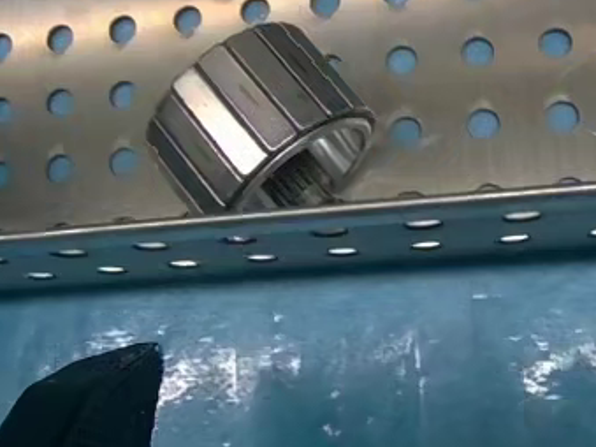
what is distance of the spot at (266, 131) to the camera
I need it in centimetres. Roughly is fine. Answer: 14
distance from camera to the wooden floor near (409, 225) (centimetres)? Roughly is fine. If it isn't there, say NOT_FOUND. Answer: NOT_FOUND
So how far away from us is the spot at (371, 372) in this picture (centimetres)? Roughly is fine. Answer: 15
